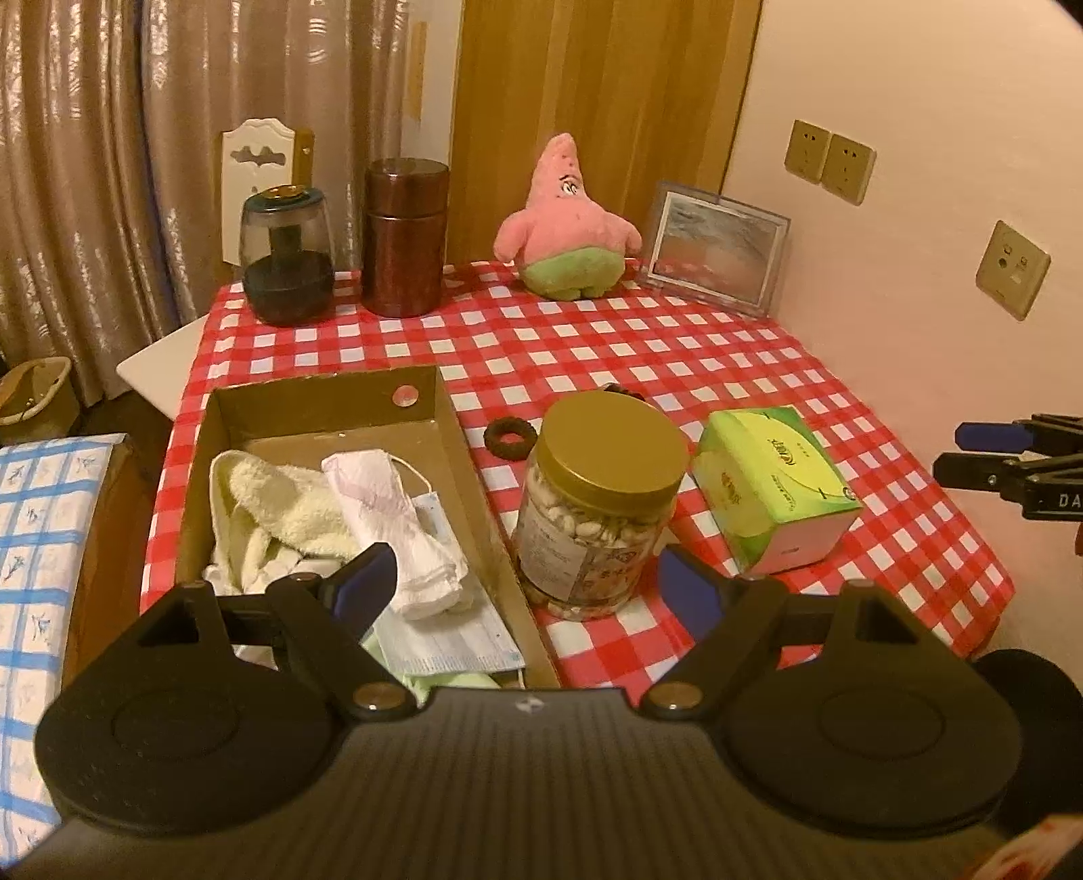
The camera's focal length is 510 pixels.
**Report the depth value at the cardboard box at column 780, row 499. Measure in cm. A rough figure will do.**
The depth is 34 centimetres.

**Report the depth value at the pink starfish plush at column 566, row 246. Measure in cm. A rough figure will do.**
The depth is 64 centimetres.

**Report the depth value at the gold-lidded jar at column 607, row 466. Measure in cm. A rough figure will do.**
The depth is 28 centimetres.

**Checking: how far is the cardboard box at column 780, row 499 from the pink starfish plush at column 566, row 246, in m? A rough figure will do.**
About 0.44 metres apart.

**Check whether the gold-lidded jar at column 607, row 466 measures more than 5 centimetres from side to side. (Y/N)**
Y.

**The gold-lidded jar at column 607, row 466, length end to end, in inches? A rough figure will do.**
I make the gold-lidded jar at column 607, row 466 about 6 inches.

